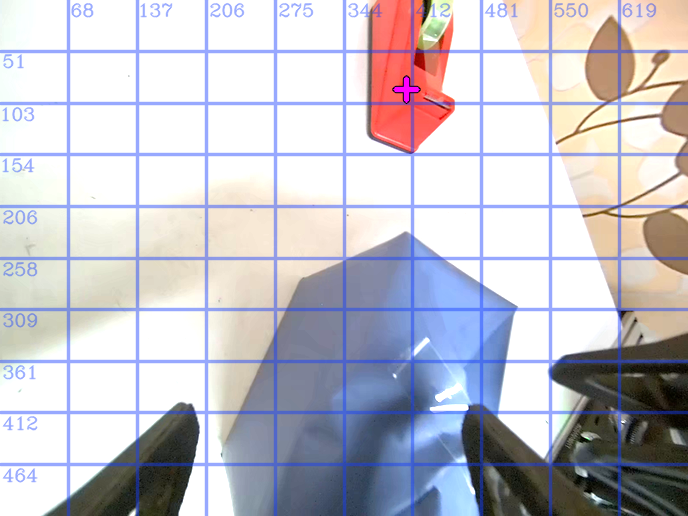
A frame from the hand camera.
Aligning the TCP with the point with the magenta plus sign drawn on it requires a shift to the right.
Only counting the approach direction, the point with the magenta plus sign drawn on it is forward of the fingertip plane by 23.3 cm.
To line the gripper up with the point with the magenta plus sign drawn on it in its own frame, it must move 9.9 cm up.
